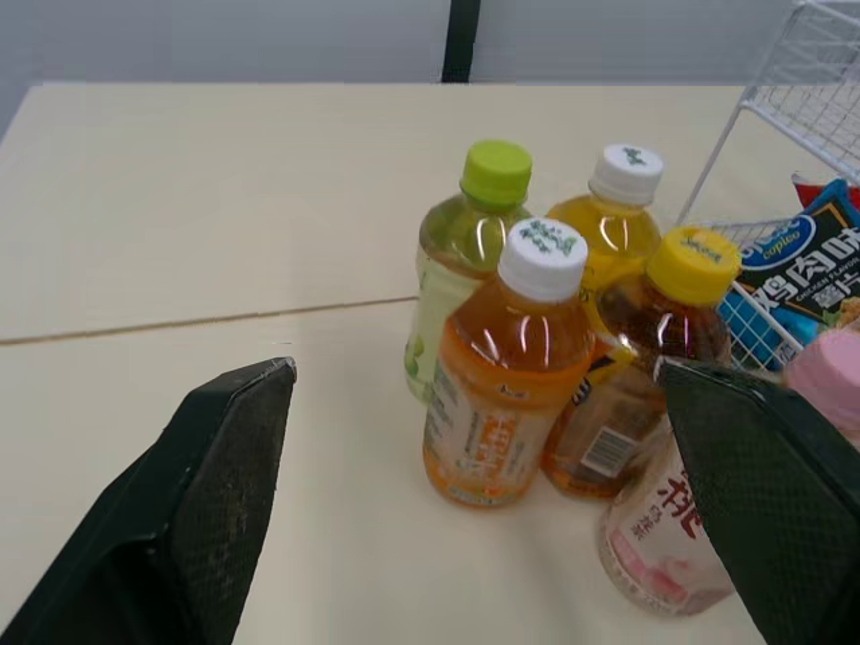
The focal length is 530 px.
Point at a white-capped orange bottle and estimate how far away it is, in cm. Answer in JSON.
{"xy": [504, 390], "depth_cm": 20.4}
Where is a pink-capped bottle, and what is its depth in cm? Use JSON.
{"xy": [672, 538], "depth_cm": 21.0}
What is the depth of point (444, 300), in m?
0.256
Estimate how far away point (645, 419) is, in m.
0.227
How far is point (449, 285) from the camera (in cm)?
24.8
